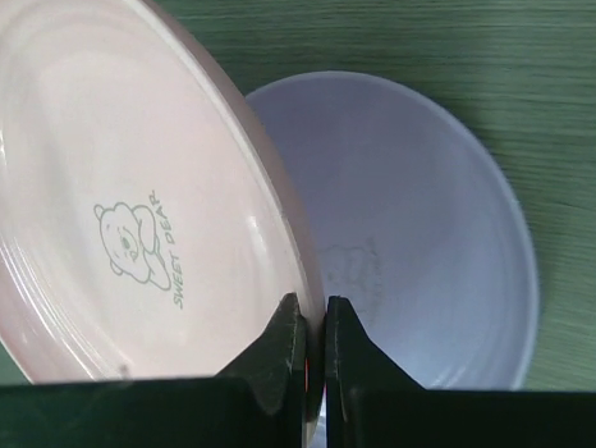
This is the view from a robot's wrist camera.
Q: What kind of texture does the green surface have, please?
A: A streaky, wood-grain-like texture
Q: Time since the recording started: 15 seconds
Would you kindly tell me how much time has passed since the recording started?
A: 15 seconds have passed since the recording started.
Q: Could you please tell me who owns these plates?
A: I'm sorry, but the photo can't show who owns the plates.
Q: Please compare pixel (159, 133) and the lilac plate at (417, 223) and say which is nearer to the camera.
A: pixel (159, 133)
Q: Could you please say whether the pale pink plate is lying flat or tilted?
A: The pale pink plate is tilted, held up at its edge by the gripper.
